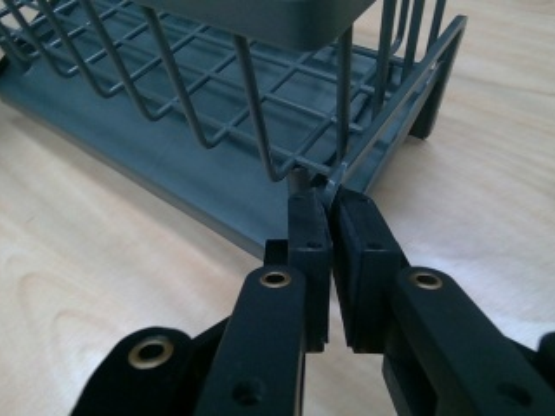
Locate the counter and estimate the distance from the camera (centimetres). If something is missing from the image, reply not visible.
(59, 260), 17.6 cm
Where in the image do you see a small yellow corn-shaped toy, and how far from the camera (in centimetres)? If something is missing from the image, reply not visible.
not visible
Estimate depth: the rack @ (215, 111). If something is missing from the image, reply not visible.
around 16.4 cm
